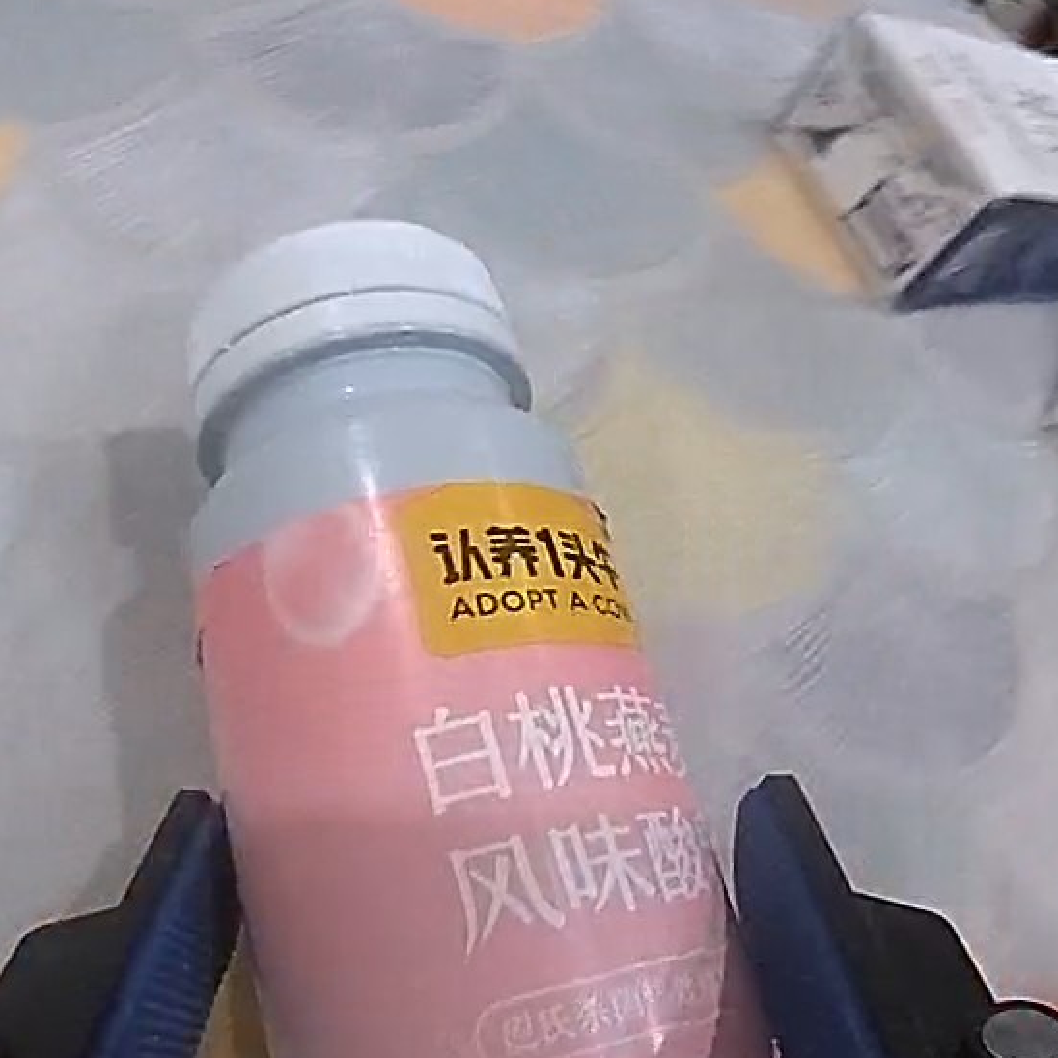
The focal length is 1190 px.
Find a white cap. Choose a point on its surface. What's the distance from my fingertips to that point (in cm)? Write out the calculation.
Where the fingertips would meet: at (493, 833), depth ≈ 13.1 cm
White cap: at (304, 290), depth ≈ 12.5 cm
Forward = object depth − fingertip depth = 12.5 − 13.1 = -0.6 cm
Right of the fingertips ≈ -2.0 cm
Down from the fingertips ≈ -6.0 cm
Straight-line distance = √(forward² + right² + down²) = √((-0.6)² + (-2.0)² + (-6.0)²) = 6.4 cm
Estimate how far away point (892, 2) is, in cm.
32.4
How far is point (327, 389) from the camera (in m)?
0.119
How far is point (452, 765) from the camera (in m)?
0.099
